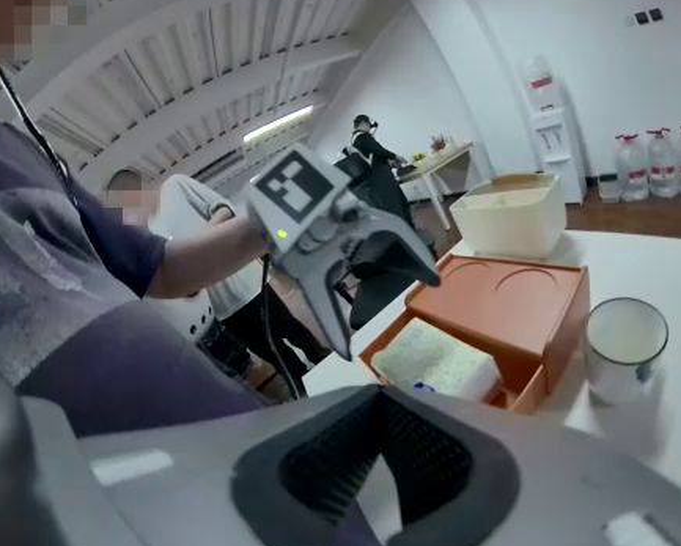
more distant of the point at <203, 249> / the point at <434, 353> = point at <203, 249>
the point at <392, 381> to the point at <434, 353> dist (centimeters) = 6
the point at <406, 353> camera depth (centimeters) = 26
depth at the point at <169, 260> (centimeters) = 31
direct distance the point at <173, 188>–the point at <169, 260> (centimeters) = 64
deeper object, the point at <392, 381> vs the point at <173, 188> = point at <173, 188>
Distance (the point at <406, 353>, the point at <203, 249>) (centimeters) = 29
